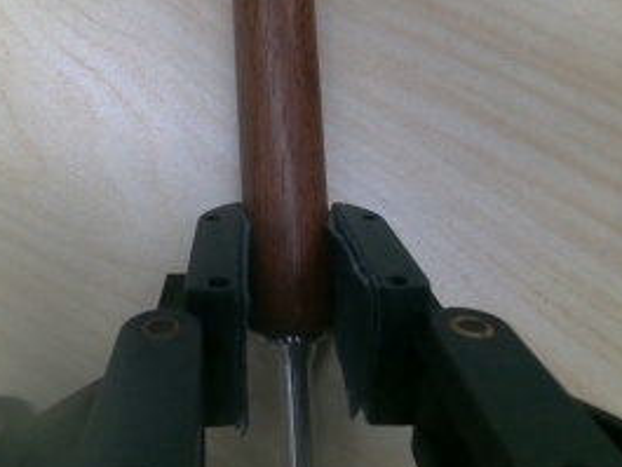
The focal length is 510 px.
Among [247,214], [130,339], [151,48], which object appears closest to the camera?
[130,339]

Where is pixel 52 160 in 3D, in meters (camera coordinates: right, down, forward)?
(-0.058, -0.016, 0.107)

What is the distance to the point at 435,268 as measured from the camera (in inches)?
4.51

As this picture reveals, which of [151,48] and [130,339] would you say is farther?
[151,48]

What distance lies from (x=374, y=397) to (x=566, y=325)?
0.06 metres

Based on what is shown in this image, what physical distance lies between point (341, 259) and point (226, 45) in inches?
2.35

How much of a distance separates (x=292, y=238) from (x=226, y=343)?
0.073 feet

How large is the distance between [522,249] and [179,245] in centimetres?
7.4

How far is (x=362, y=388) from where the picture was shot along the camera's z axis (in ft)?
0.26

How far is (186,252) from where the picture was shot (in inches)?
4.28

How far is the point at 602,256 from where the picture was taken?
0.389 feet

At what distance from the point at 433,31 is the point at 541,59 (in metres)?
0.03

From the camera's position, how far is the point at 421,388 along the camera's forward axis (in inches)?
3.05

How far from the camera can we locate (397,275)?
7.5 cm

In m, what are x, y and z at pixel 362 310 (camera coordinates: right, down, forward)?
(0.007, 0.011, 0.077)

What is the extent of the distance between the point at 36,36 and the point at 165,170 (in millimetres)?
44

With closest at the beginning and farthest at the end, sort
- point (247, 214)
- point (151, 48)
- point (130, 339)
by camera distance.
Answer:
point (130, 339), point (247, 214), point (151, 48)

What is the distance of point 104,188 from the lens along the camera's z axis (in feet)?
0.35

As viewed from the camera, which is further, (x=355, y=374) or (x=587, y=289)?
(x=587, y=289)

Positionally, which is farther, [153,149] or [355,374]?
[153,149]

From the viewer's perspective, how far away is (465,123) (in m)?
0.12

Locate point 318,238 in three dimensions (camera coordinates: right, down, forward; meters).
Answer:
(0.001, 0.001, 0.089)

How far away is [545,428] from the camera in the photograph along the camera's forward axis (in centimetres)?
5.6
